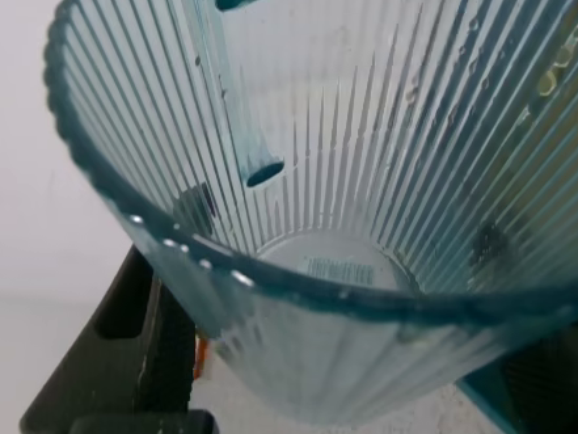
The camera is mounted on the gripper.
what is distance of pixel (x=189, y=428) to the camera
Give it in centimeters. Roughly 6.1 cm from the viewpoint.
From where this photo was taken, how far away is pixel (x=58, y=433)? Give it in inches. About 2.5 in.
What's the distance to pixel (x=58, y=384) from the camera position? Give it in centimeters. Approximately 6.9 cm.
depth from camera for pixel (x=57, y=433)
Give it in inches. Its depth is about 2.5 in.
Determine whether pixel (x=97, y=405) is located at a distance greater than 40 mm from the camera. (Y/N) Y.
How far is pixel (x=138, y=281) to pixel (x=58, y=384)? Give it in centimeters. They're about 2.4 cm apart.
